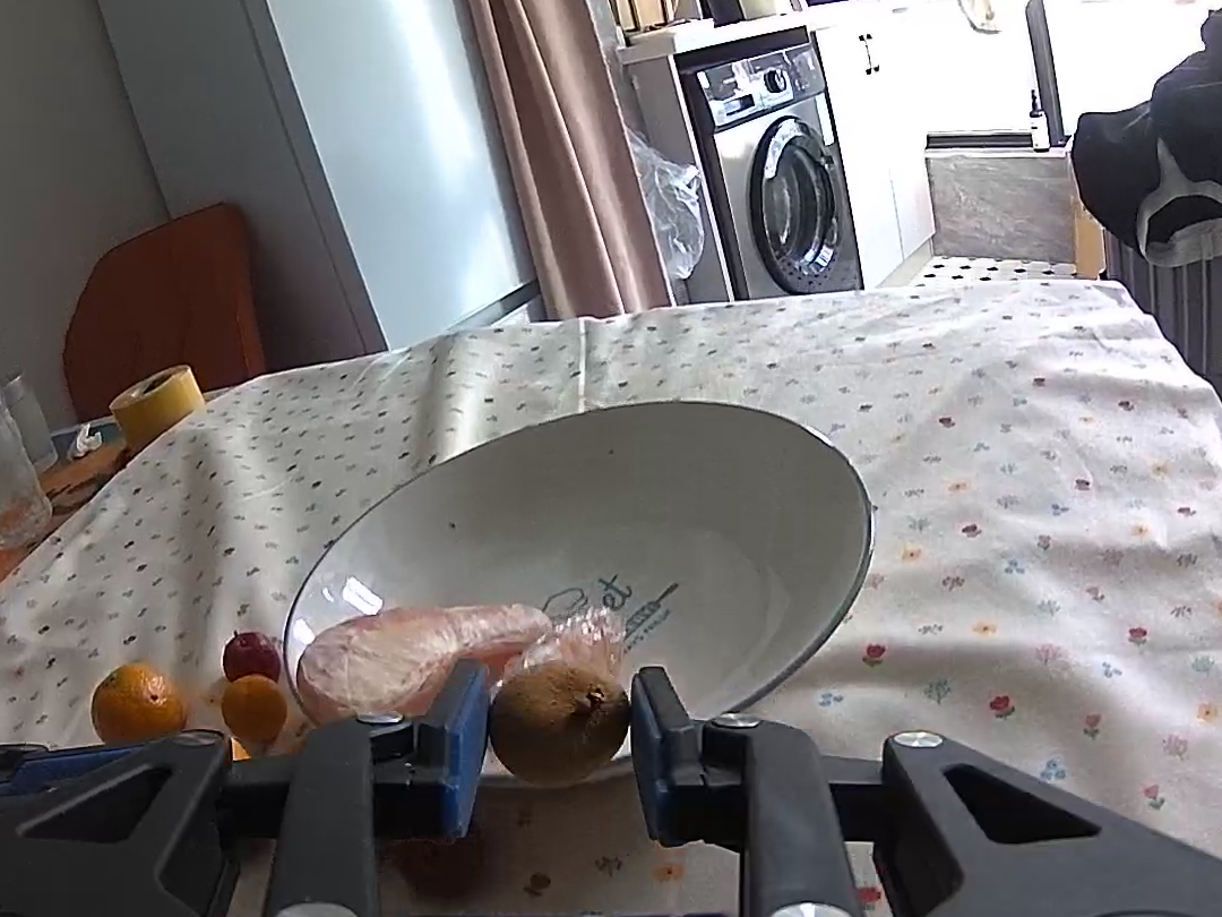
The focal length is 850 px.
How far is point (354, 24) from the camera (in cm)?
105.3
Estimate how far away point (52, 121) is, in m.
1.194
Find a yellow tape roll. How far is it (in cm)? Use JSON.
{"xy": [154, 404], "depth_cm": 64.2}
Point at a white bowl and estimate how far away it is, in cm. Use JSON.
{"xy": [713, 522], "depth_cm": 32.2}
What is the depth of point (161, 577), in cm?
43.6
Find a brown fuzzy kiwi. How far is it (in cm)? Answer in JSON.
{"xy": [556, 721], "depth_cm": 12.2}
